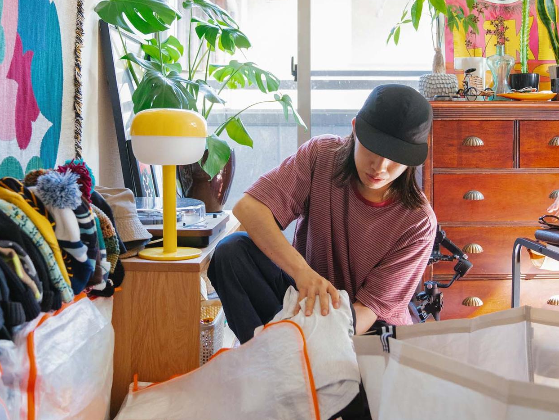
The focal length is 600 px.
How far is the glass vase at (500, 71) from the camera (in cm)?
293.0
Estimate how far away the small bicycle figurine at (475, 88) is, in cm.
275.4
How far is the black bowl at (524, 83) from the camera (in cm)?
278.3
